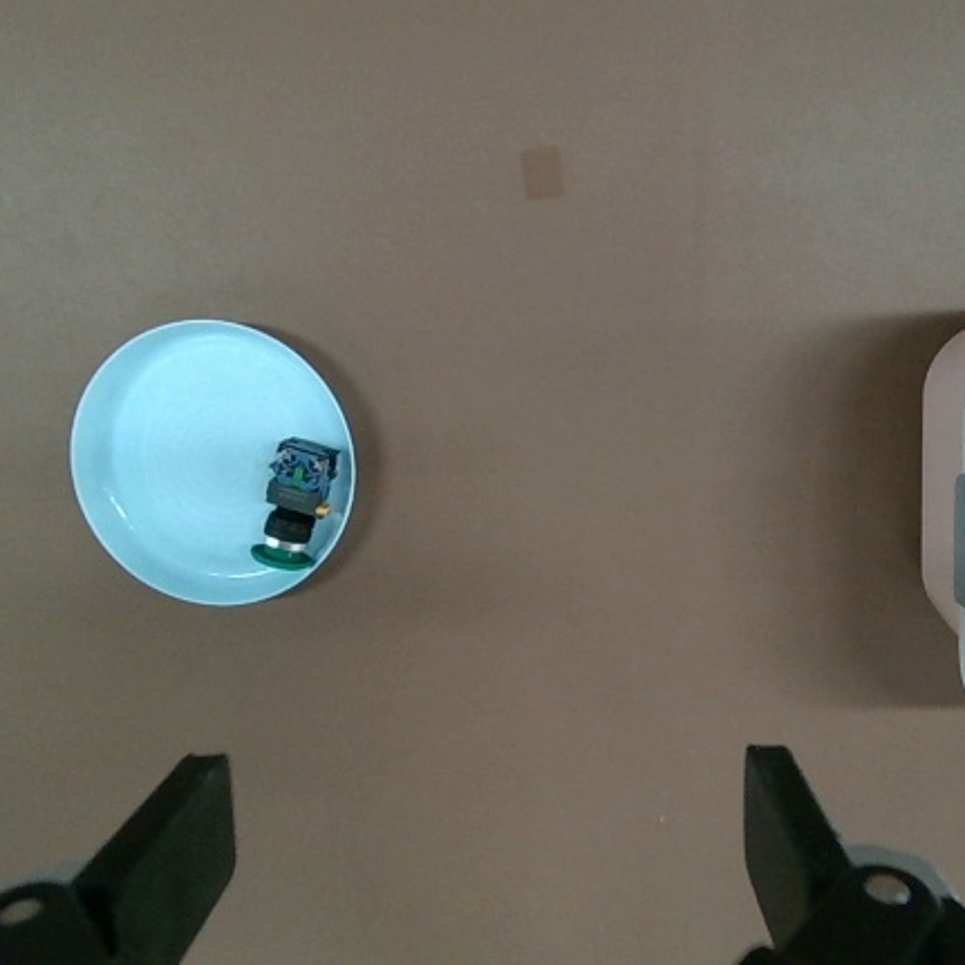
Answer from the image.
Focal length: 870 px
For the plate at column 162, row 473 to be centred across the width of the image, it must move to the right.
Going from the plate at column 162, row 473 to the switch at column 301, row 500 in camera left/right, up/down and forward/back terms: 10.2 cm right, 1.5 cm down and 3.5 cm back.
